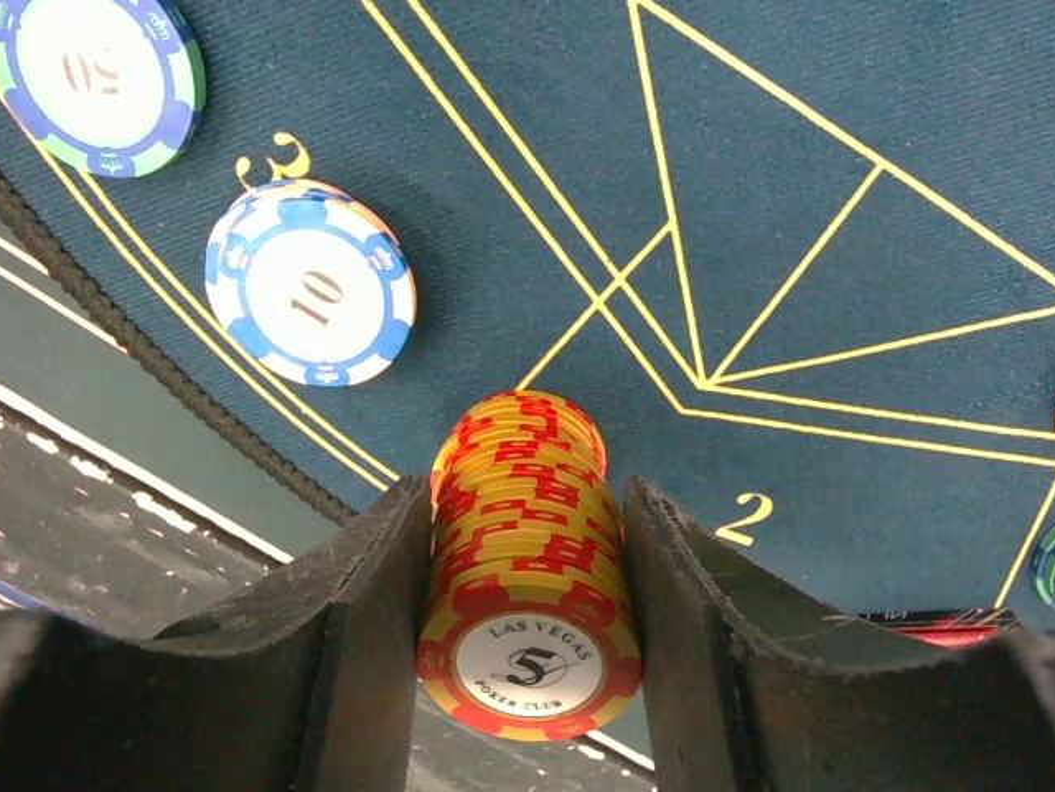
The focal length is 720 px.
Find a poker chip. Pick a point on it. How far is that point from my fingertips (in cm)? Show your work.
Where the fingertips would meet: at (526, 532), depth ~ 14.8 cm
Poker chip: at (93, 58), depth ~ 13.4 cm
Forward = object depth - fingertip depth = 13.4 - 14.8 = -1.4 cm
Right of the fingertips ~ -8.2 cm
Down from the fingertips ~ -9.2 cm
Distance = sqrt(forward**2 + right**2 + down**2) = sqrt((-1.4)**2 + (-8.2)**2 + (-9.2)**2) = 12.4 cm
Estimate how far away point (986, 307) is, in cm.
15.8
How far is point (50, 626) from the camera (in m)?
0.036
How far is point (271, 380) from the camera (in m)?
0.178
